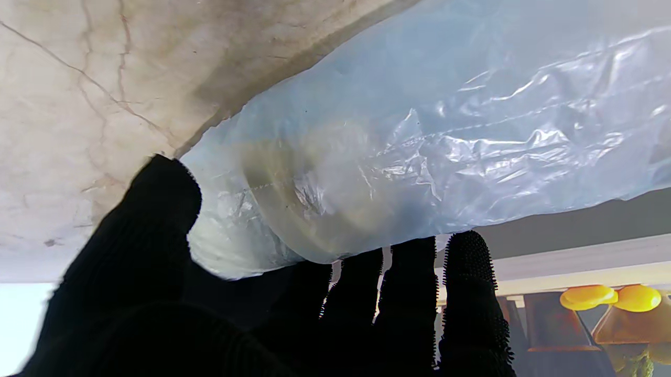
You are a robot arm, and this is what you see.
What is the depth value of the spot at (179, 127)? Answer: The camera is 17.4 cm from the spot at (179, 127).
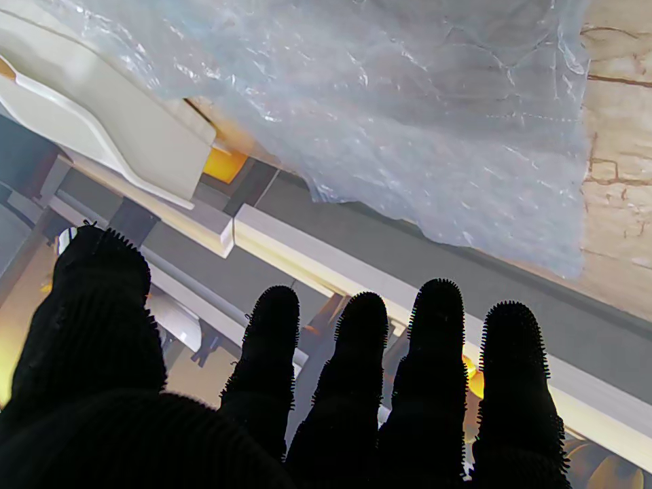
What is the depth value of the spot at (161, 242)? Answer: The camera is 68.1 cm from the spot at (161, 242).
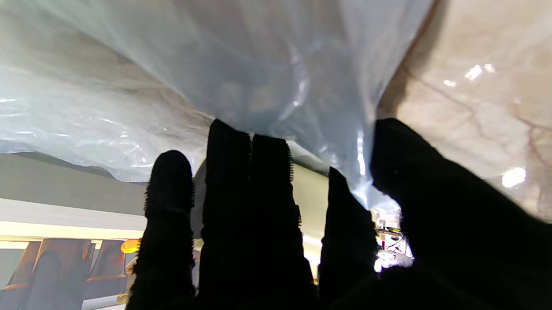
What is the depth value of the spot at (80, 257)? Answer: The camera is 43.2 cm from the spot at (80, 257).
